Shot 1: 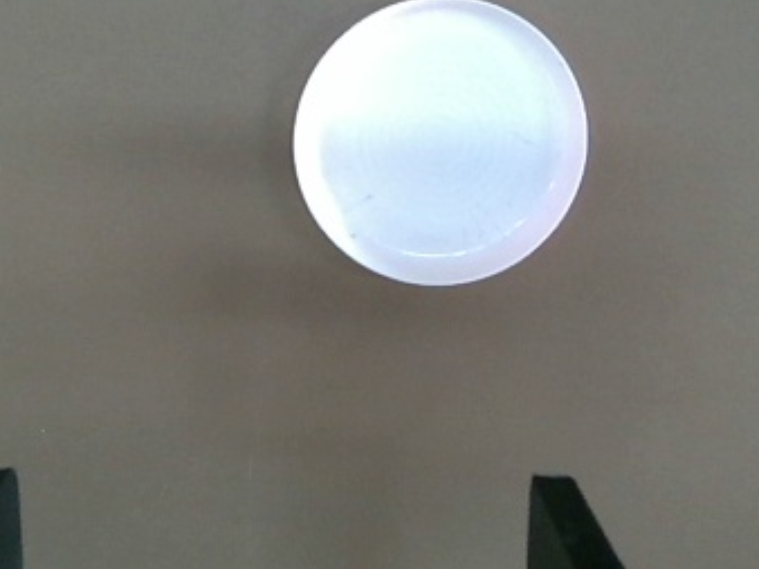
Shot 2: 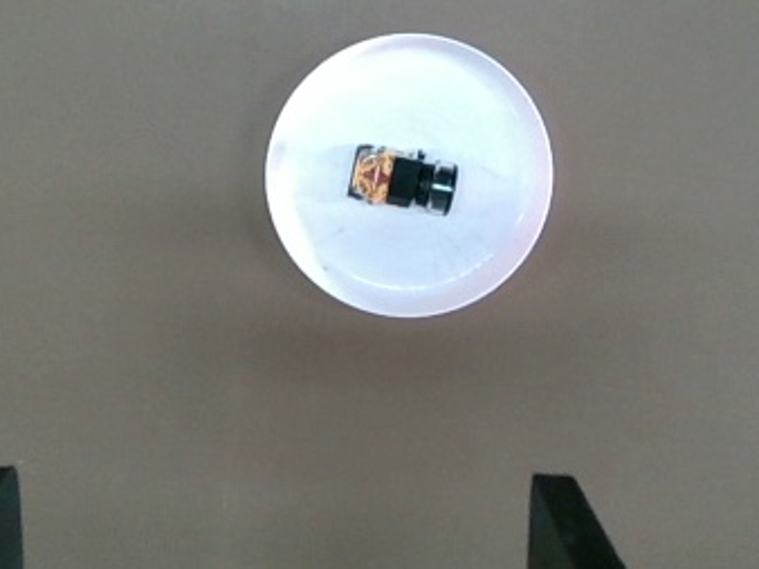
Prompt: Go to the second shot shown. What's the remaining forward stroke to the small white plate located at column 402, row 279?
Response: 16 inches

